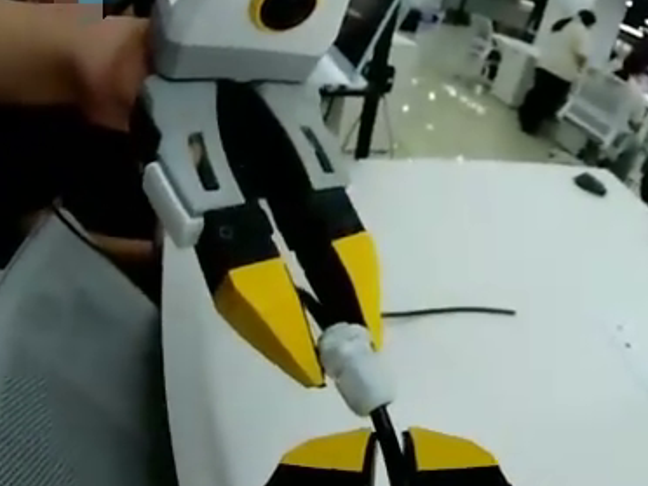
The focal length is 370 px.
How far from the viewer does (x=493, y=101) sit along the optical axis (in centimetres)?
384.7

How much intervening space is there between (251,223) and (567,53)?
12.068ft

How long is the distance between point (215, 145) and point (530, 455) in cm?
38.8

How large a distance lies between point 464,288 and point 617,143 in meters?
3.023

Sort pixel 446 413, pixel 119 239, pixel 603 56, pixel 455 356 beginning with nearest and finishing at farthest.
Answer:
pixel 446 413, pixel 455 356, pixel 119 239, pixel 603 56

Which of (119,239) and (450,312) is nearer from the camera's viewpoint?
(450,312)

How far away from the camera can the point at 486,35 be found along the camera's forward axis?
3805mm

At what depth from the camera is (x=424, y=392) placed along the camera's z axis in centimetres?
34.6

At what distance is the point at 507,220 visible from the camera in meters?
0.601

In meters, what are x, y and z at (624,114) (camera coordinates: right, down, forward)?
(2.255, -1.033, 2.007)

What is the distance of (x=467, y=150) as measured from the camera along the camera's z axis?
272.4cm

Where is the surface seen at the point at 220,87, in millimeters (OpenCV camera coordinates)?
(-44, -63, 139)

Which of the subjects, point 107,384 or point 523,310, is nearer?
point 107,384

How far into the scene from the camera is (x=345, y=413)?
323 mm

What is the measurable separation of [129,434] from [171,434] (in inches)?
1.61

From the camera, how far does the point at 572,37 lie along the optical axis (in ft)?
7.864

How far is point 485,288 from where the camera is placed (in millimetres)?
468

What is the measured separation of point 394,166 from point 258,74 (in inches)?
22.51

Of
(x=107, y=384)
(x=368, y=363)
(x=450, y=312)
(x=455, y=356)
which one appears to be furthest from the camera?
(x=450, y=312)

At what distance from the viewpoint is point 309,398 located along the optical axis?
333 millimetres

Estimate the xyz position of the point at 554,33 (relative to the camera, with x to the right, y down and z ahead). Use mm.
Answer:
(2066, -2002, 2540)

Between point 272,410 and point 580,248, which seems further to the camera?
point 580,248

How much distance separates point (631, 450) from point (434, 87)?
13.842ft
